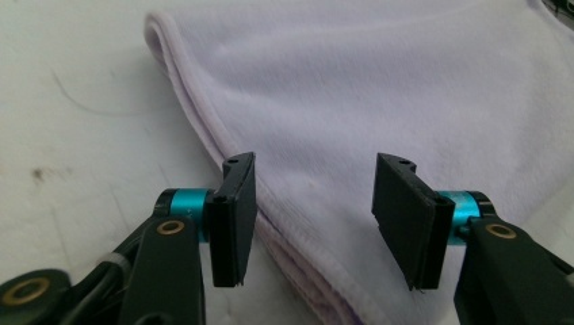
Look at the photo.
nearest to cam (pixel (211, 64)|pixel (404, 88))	pixel (211, 64)
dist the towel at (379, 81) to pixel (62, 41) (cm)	17.2
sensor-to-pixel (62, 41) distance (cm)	14.8
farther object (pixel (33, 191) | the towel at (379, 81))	towel at (379, 81)
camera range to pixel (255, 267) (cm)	10.9
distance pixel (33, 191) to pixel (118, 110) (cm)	4.7
